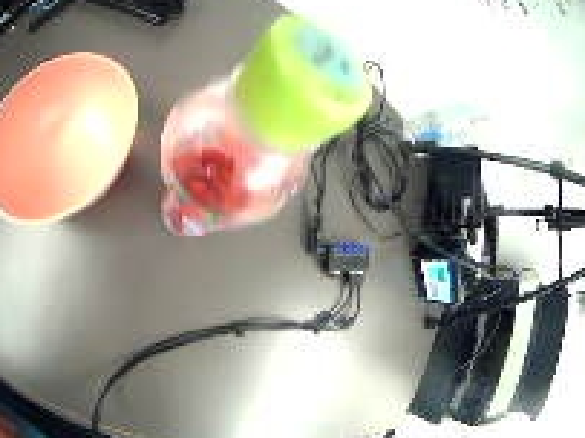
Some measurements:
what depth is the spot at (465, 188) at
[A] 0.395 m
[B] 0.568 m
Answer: [A]
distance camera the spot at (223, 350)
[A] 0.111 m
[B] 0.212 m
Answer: [B]
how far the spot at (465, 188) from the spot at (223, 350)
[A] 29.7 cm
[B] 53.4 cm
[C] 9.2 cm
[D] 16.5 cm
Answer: [B]
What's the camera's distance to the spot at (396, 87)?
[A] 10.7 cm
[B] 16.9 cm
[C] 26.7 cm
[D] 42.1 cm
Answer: [D]
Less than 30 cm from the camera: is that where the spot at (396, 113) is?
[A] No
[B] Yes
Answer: [A]
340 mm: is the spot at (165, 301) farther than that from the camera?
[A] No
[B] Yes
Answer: [A]
